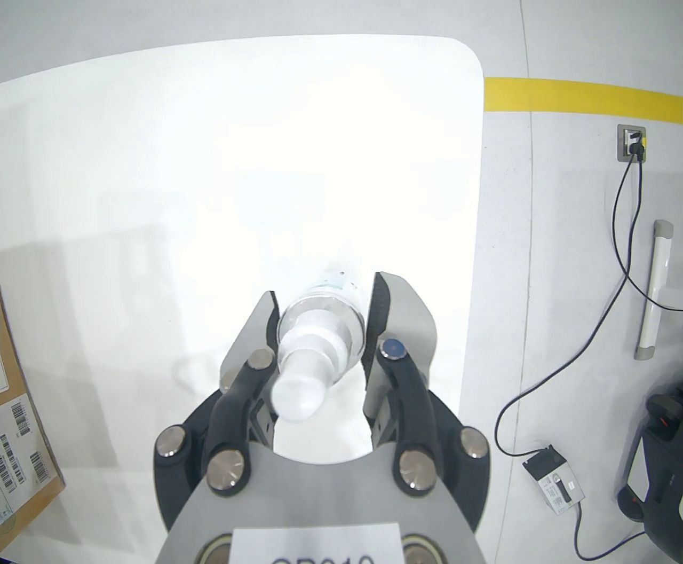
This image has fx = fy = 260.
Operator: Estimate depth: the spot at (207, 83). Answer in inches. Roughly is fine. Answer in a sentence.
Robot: The camera is separated from the spot at (207, 83) by 7 inches.
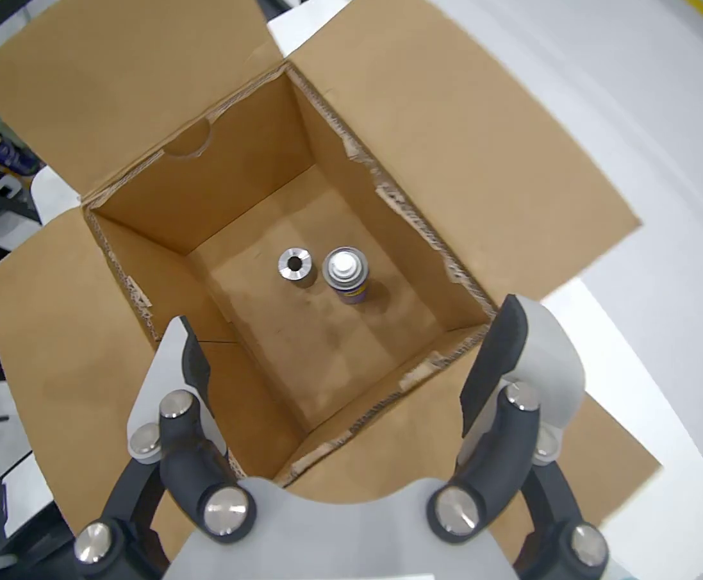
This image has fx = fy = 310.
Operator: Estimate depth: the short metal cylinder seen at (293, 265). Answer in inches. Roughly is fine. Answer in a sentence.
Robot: The camera is separated from the short metal cylinder seen at (293, 265) by 14 inches.
